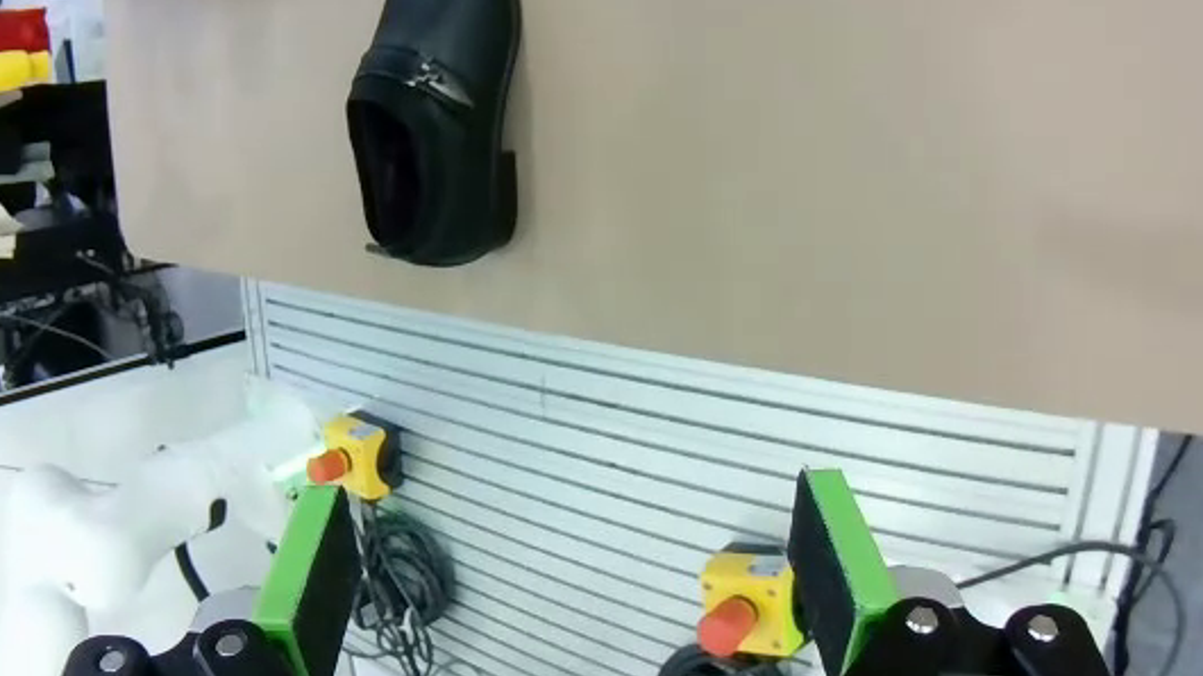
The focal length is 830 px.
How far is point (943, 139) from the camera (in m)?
0.392
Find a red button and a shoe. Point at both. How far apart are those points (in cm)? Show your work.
Red button: pixel (725, 629), depth ≈ 58.1 cm
Shoe: pixel (432, 85), depth ≈ 49.7 cm
Gap in the image plane ≈ 44.1 cm
Depth gap = 58.1 − 49.7 = 8.4 cm
Total distance = √(gap in the image plane² + depth gap²) = √(44.1² + 8.4²) = 44.9 cm
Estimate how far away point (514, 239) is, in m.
0.579
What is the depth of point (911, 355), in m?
0.423
